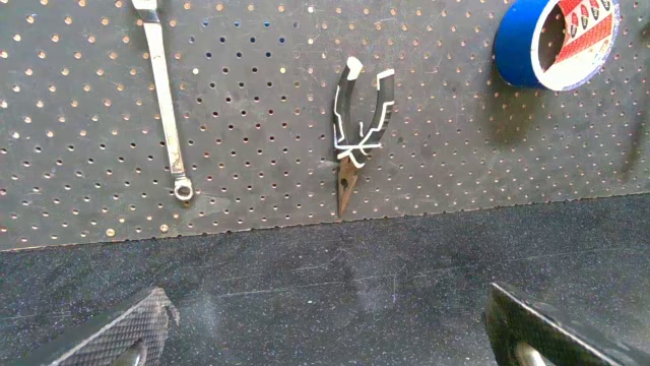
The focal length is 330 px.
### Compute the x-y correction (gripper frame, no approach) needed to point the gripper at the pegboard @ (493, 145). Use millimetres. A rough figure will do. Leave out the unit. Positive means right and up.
[183, -56]

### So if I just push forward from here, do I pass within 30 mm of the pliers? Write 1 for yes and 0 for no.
0

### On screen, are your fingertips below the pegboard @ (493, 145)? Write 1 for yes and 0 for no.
1

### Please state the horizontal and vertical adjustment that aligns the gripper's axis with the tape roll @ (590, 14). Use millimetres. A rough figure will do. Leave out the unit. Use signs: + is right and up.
[237, 79]

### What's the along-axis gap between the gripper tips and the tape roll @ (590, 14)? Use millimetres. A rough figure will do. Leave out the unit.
291

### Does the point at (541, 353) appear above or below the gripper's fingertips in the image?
below

